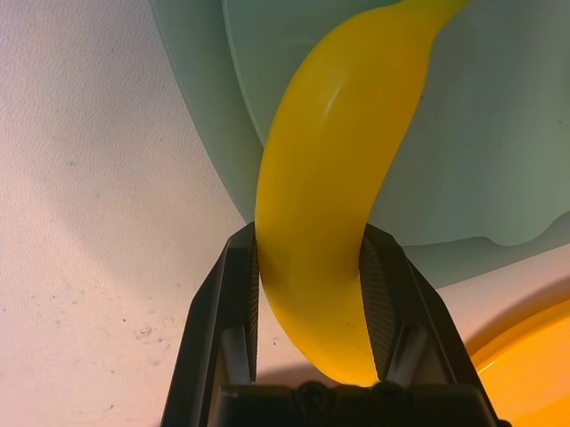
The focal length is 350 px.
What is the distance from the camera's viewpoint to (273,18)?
0.336ft

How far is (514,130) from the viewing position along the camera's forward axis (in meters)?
0.129

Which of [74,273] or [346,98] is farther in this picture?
[74,273]

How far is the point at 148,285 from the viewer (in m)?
0.144

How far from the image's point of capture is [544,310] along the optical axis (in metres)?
0.184

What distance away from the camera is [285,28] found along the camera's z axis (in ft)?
0.343

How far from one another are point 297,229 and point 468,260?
0.329 feet

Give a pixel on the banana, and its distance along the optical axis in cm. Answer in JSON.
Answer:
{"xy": [343, 169], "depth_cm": 9.7}

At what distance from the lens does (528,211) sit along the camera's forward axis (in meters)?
0.149

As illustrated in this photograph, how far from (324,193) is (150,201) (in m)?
0.065

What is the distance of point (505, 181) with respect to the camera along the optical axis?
14.0cm

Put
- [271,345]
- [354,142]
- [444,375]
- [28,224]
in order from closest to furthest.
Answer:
[444,375] < [354,142] < [28,224] < [271,345]

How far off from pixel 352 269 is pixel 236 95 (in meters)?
0.068

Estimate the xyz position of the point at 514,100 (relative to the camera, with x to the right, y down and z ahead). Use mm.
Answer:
(83, -40, 123)

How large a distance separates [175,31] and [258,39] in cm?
2.4

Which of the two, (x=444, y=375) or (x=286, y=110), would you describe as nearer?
(x=444, y=375)

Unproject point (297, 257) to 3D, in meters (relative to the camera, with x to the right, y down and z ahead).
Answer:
(0.005, 0.013, 0.108)

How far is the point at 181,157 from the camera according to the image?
0.119 m
